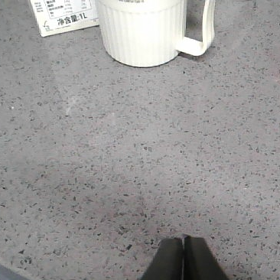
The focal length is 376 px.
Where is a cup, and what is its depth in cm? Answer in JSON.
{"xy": [143, 28], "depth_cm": 30.7}
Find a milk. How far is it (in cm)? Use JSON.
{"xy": [63, 17], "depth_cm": 35.1}
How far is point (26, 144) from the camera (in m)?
0.280
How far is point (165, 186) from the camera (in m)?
0.262
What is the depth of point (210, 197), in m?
0.257
